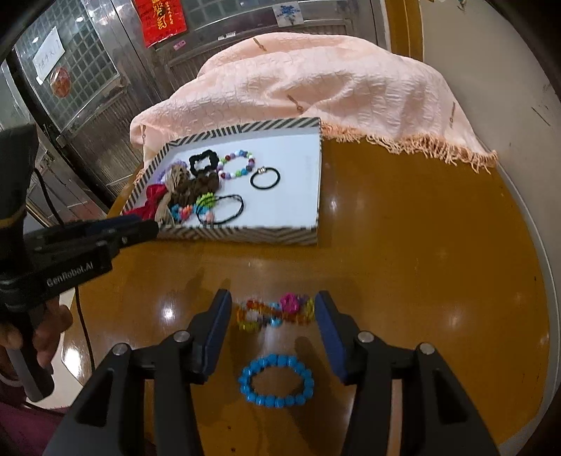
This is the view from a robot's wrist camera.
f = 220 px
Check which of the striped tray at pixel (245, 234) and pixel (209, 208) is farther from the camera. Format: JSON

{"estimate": "pixel (209, 208)"}

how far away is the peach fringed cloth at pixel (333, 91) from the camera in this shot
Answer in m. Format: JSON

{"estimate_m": 0.304}

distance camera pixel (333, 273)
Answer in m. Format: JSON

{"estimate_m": 0.213}

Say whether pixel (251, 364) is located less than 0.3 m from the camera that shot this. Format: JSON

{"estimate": true}

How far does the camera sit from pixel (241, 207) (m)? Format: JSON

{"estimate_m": 0.284}

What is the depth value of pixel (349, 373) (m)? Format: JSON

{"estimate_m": 0.063}

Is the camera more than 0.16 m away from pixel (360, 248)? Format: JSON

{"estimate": true}

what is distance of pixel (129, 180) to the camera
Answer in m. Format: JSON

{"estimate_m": 0.459}

